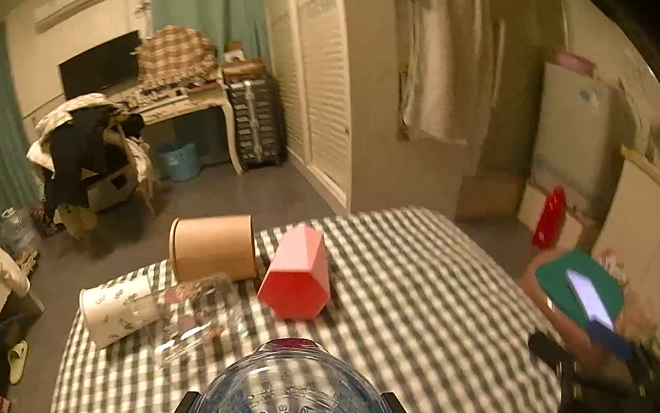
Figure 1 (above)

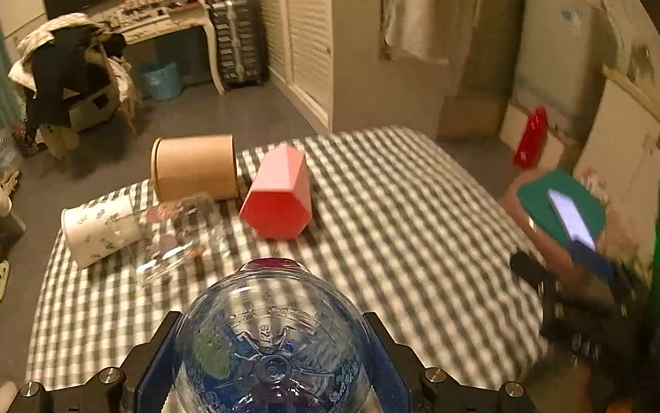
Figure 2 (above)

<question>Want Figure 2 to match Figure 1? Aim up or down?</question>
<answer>up</answer>
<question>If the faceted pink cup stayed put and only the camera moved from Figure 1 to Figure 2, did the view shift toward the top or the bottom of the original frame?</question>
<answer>the bottom</answer>
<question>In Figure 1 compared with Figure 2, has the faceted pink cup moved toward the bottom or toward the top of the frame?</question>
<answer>toward the bottom</answer>
